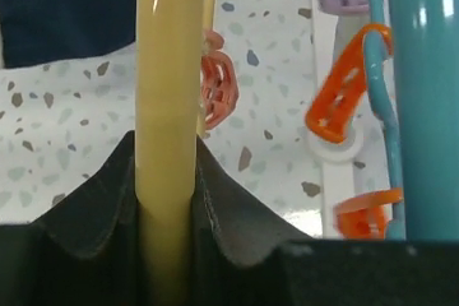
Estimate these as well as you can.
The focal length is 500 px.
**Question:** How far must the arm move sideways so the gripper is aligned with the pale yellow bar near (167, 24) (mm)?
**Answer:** right: 1 mm

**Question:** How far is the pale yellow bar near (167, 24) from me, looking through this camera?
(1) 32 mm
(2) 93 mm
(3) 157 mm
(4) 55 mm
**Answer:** (2)

